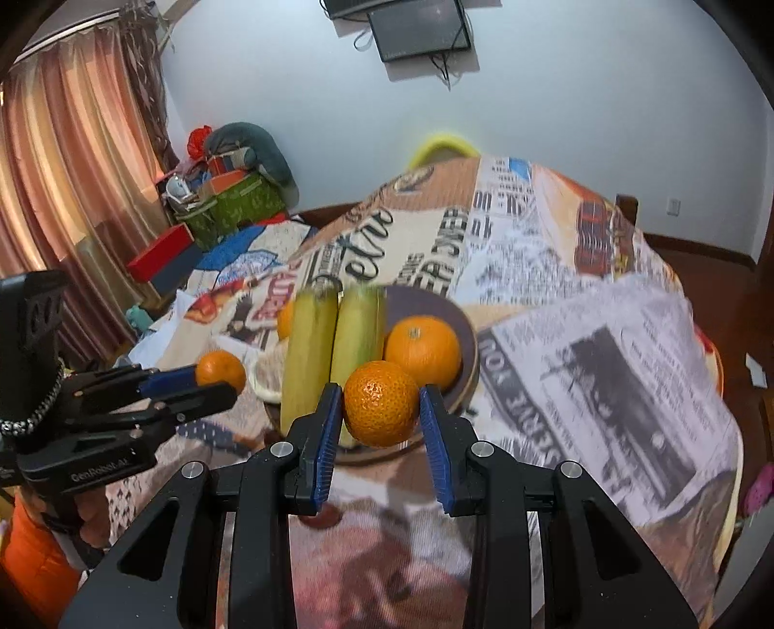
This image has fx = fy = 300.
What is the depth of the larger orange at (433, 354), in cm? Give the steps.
True size ≈ 6.0 cm
Edge pixels: (395, 325), (459, 375)
Size in the image = √((459 - 395)² + (375 - 325)²) = 81 px
Distance from the camera = focal length × true size / size in the image = 300 × 6.0 / 81 = 22.2 cm
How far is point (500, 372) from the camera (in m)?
0.223
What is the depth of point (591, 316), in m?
0.236
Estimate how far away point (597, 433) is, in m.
0.163
